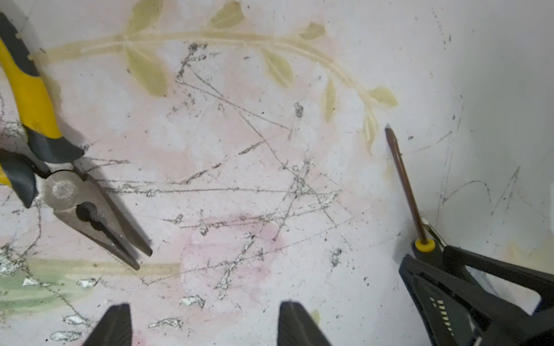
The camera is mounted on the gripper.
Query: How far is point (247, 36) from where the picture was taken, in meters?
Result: Around 0.19 meters.
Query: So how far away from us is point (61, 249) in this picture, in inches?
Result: About 6 inches from the camera.
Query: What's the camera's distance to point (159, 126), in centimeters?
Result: It's 17 centimeters away.
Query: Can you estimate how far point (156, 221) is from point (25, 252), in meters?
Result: Looks like 0.07 meters.
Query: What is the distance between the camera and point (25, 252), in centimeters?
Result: It's 15 centimeters away.
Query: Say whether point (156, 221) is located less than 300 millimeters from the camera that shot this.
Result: yes
